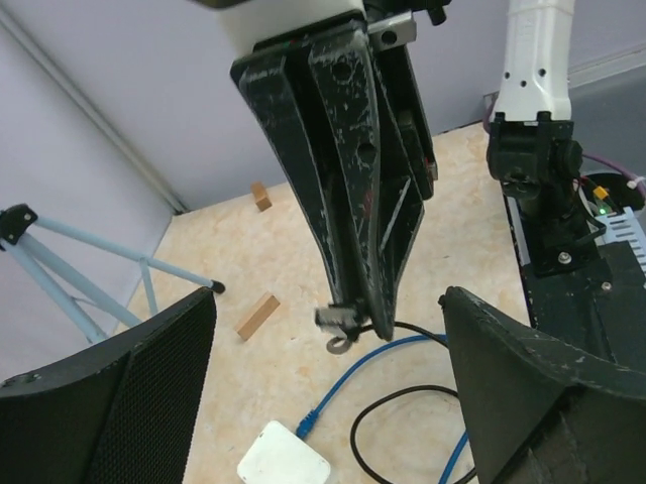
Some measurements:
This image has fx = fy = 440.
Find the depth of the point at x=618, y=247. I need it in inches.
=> Somewhere near 18.5 in.
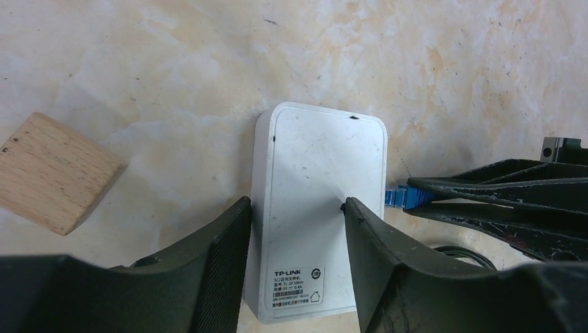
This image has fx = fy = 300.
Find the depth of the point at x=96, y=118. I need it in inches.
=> Somewhere near 4.9 in.
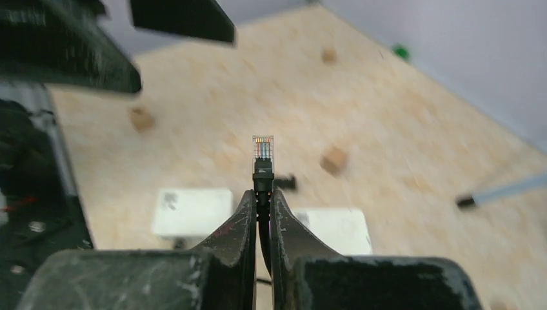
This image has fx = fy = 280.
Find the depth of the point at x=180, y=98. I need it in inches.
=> Somewhere near 21.3 in.
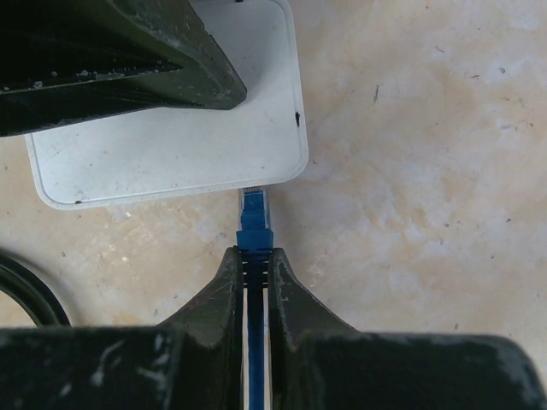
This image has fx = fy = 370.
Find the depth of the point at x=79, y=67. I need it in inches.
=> Somewhere near 3.4 in.
